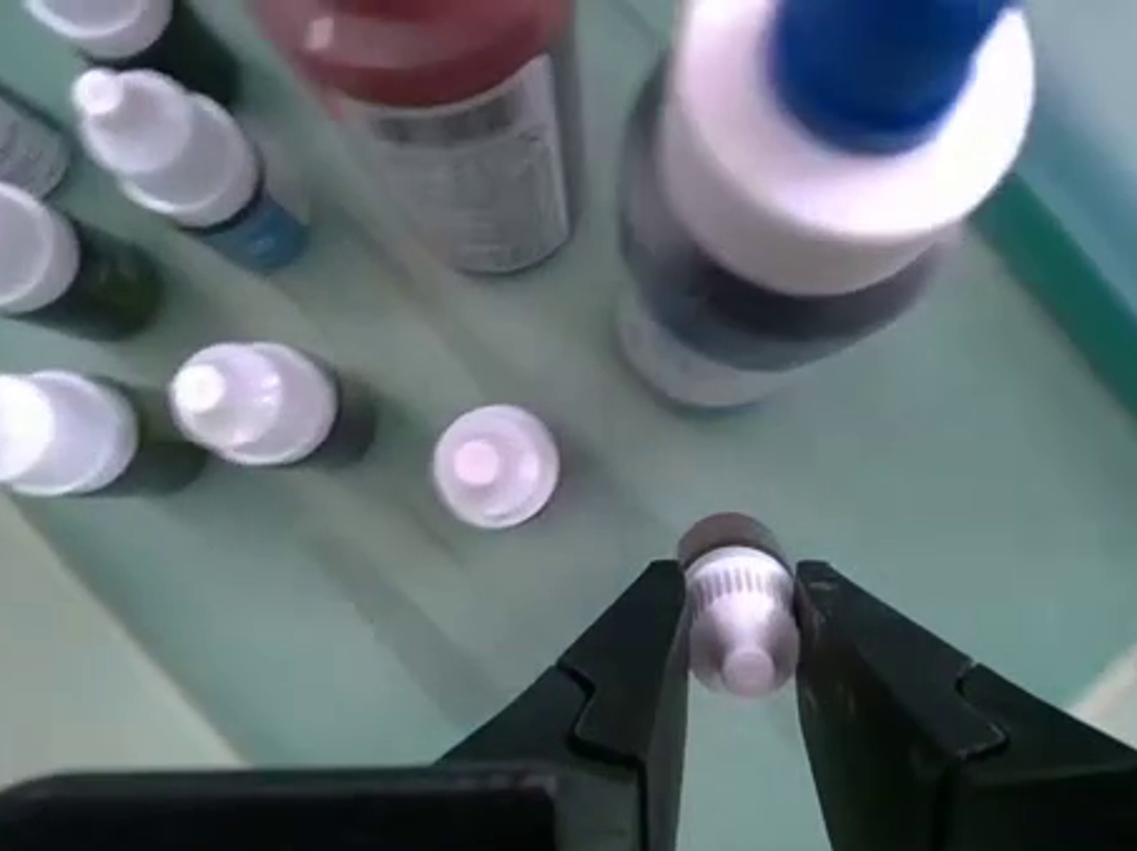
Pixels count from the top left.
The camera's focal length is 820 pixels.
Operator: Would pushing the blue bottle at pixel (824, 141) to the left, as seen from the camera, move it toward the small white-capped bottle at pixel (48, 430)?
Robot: yes
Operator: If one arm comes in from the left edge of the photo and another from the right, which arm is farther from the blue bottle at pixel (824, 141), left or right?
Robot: left
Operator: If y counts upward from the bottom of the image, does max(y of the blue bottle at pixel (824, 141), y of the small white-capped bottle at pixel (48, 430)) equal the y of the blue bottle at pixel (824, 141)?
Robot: yes
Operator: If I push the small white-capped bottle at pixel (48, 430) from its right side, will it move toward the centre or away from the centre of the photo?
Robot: away from the centre
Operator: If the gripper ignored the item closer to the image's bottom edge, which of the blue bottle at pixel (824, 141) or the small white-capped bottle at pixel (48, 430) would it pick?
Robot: the blue bottle
